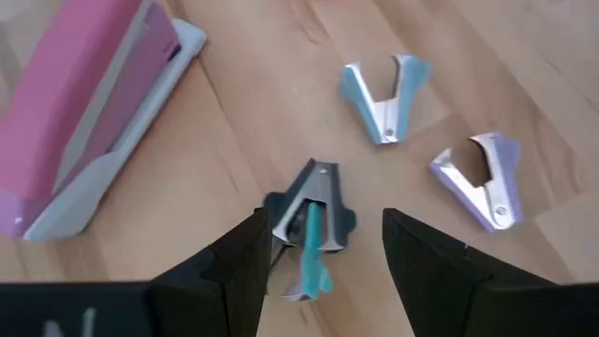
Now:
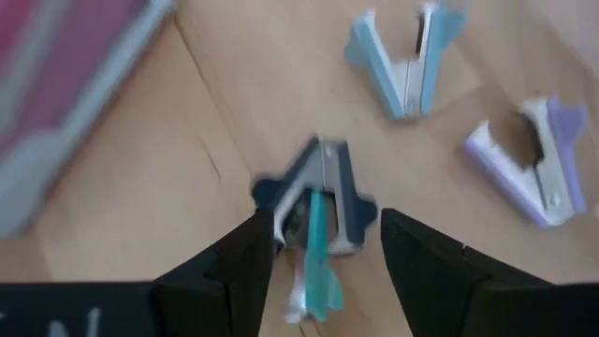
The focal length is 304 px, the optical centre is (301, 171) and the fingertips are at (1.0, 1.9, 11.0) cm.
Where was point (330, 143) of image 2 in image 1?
[325, 163]
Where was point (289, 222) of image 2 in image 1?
[292, 226]
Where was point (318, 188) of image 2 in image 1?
[314, 199]
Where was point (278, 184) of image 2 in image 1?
[283, 197]
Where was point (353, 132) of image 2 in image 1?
[343, 154]
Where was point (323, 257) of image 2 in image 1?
[316, 252]
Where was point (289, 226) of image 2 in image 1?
[292, 229]
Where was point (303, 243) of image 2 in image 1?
[302, 242]
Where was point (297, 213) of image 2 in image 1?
[297, 220]
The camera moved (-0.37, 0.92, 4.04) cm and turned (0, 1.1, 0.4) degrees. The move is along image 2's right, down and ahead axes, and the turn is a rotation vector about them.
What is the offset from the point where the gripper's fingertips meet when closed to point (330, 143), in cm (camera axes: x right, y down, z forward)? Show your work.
In image 1: (325, 163)
Lens distortion: small
Corrected for the turn = (325, 163) rotated by (0, -1.1, -0.4) degrees = (319, 163)
Disparity in y = 163 − 143 = 20 px
Pixels from centre = 163 − 171 = -8 px
Depth = (focal length × move down − pixels from centre × move ahead) / disparity = (304 × 0.92 − (-8) × 4.04) / 20 = (279.68 − (-32.32)) / 20 = 312 / 20 = 15.6 cm
Right of the camera = (x − centre x) × depth / focal length = (330 − 301) × 15.6 / 304 = 1.5 cm
Down from the camera = (y − centre y) × depth / focal length = (143 − 171) × 15.6 / 304 = -1.4 cm
Offset = (right, down, depth) − fingertips = (1.5, -1.4, 15.6) − (1.0, 1.9, 11.0) = (0.5, -3.3, 4.6) cm
Is that point where the fingertips would close? no
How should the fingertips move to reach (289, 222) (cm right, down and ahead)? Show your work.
In image 1: (292, 226)
Lens distortion: small
Corrected for the turn = (292, 226) rotated by (0, -1.1, -0.4) degrees = (287, 226)
Disparity in y = 226 − 222 = 4 px, too small to triangulate
Depth ≈ 13.1 cm
Right of the camera = (x − centre x) × depth / focal length = (289 − 301) × 13.1 / 304 = -0.5 cm
Down from the camera = (y − centre y) × depth / focal length = (222 − 171) × 13.1 / 304 = 2.2 cm
Offset = (right, down, depth) − fingertips = (-0.5, 2.2, 13.1) − (1.0, 1.9, 11.0) = (-1.5, 0.3, 2.1) cm
Is that point where the fingertips would close? no
